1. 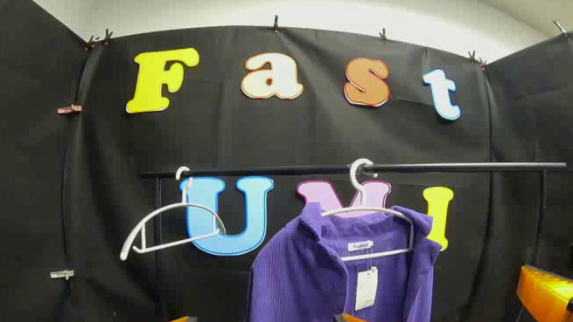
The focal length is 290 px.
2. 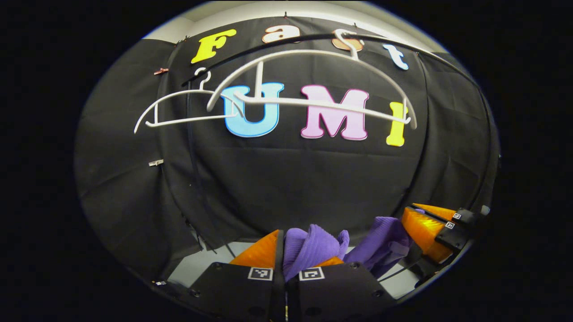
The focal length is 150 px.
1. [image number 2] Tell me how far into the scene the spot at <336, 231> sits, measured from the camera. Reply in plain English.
The camera is 84.1 cm from the spot at <336, 231>.
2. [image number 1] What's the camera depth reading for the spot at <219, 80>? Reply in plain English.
It's about 105.1 cm away.
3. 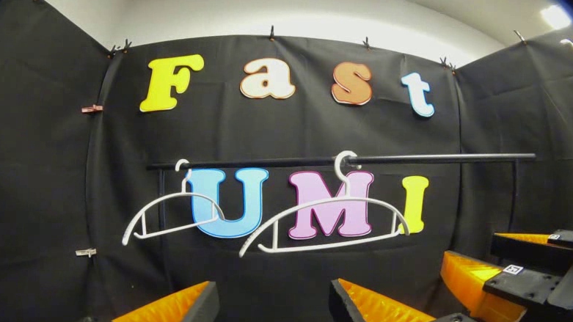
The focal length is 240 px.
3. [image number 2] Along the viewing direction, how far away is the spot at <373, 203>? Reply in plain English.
About 75.0 cm.
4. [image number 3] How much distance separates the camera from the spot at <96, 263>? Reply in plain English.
Its depth is about 73.8 cm.
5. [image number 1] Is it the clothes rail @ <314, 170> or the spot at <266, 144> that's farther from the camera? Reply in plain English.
The spot at <266, 144> is farther.
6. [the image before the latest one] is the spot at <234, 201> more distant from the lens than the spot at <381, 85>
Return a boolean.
true
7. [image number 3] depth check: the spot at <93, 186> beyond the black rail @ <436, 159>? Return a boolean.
true
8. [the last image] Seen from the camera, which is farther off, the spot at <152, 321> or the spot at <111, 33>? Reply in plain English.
The spot at <111, 33> is farther.
